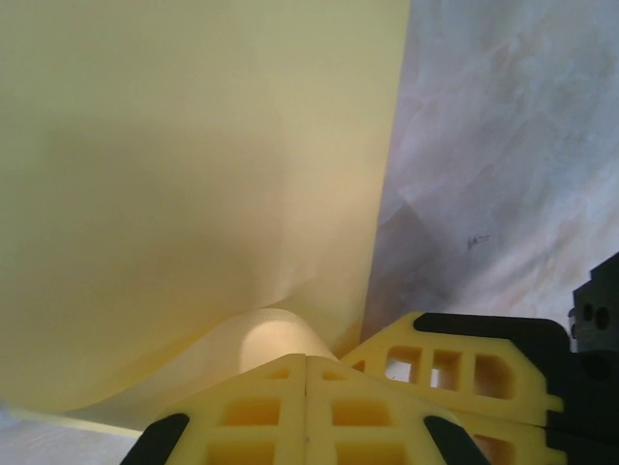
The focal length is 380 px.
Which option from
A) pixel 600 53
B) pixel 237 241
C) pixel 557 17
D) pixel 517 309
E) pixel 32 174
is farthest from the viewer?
pixel 517 309

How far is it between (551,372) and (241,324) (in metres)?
0.075

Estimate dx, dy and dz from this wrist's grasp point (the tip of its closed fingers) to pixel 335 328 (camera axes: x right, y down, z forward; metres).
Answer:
(0.010, -0.004, 0.030)

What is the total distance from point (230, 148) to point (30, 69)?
3.7 centimetres

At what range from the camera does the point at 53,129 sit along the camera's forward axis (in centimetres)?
6.5

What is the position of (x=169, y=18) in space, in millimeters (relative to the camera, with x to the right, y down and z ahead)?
(-24, -40, 69)

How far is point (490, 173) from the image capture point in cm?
14.4

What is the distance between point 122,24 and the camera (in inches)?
2.58

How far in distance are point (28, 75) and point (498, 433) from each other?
0.113 metres

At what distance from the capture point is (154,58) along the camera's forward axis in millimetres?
70

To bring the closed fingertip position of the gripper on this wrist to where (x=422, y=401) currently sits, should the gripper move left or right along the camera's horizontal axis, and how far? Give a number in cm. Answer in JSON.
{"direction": "right", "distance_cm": 2.1}

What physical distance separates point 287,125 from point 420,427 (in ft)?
0.222

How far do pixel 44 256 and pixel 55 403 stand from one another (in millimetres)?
34

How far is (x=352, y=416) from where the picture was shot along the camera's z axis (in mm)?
73

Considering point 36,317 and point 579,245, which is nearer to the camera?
point 36,317

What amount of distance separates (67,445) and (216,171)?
0.071 m

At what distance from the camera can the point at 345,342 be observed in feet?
0.426

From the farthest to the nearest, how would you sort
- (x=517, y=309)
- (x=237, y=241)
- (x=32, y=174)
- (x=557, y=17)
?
(x=517, y=309) > (x=557, y=17) > (x=237, y=241) > (x=32, y=174)

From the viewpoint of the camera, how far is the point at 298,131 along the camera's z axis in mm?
92

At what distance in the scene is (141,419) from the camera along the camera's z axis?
0.270ft

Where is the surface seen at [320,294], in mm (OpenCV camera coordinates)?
(5, 18, 115)

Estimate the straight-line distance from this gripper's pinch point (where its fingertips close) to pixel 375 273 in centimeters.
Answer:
4.6

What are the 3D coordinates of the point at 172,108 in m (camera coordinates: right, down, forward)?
(-0.026, -0.025, 0.075)

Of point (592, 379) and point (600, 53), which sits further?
point (600, 53)

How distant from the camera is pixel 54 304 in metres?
0.075

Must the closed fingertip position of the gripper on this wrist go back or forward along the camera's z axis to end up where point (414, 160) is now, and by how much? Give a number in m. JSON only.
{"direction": "forward", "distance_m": 0.025}
